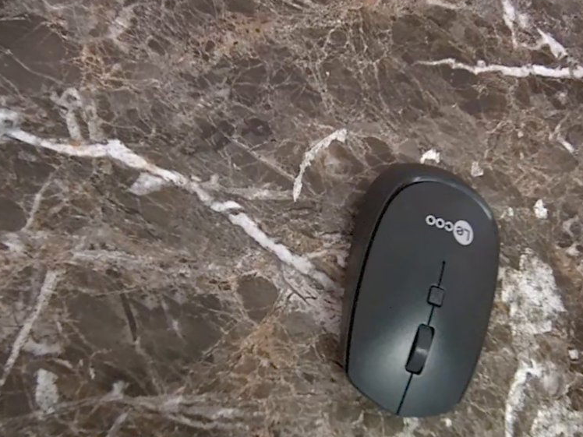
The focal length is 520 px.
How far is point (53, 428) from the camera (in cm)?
17.6
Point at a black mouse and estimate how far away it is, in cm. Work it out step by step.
Location: (425, 244)
Opposite edges: (399, 415), (438, 169)
Apparent size = sqrt((438 - 399)^2 + (415 - 169)^2) = 249 px
Actual size: about 9.1 cm
Depth = focal length * actual size / apparent size = 520 * 9.1 / 249 = 19.0 cm
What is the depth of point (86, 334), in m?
0.186
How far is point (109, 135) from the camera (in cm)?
20.6
